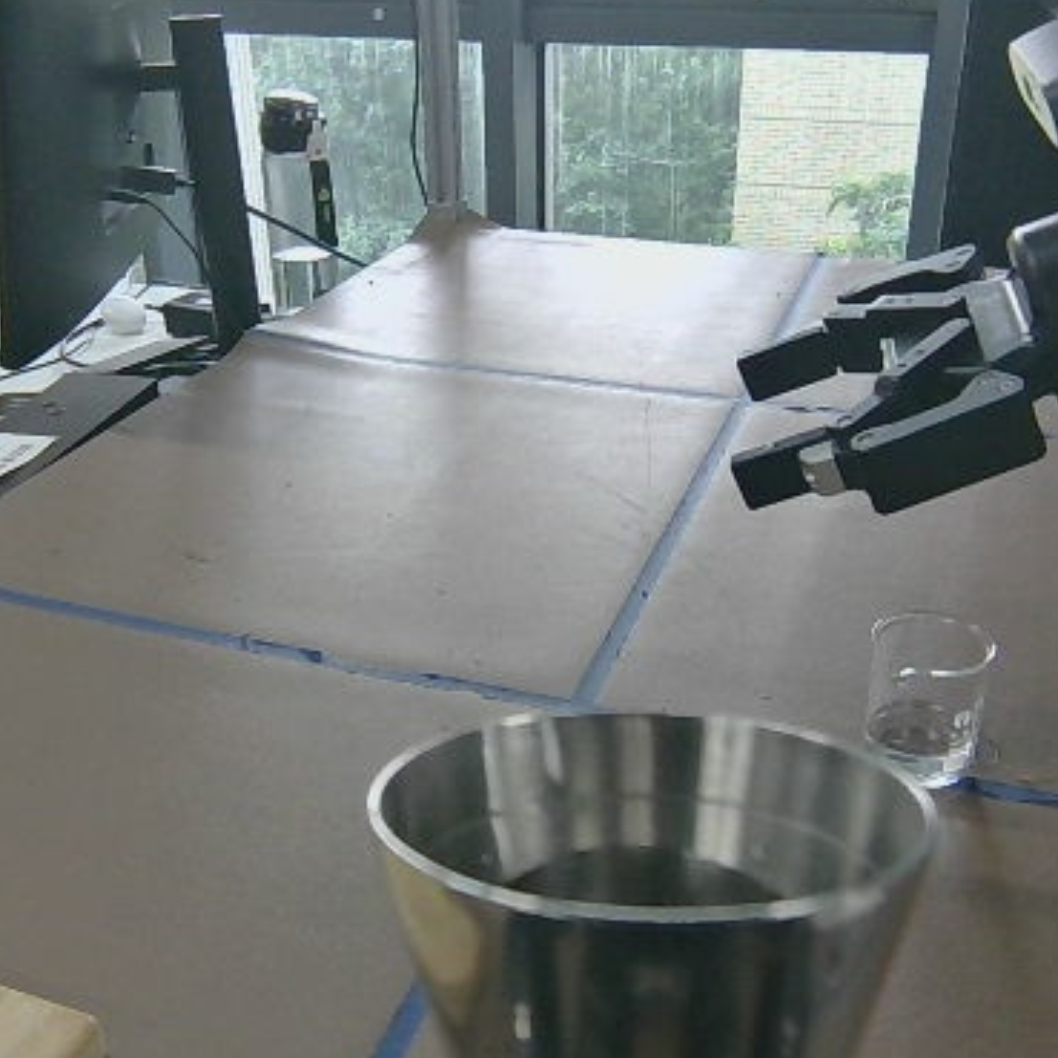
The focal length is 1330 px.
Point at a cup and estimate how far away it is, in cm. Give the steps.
Location: (930, 669)
Opposite edges: (869, 688), (982, 710)
Span in pixels = √((982 − 869)² + (710 − 688)²) = 115 px
True span ≈ 4.7 cm
Depth = focal length × true span / span in pixels = 1330 × 4.7 / 115 = 54.4 cm
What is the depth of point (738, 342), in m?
1.063
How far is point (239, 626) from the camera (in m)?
0.678
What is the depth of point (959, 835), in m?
0.534
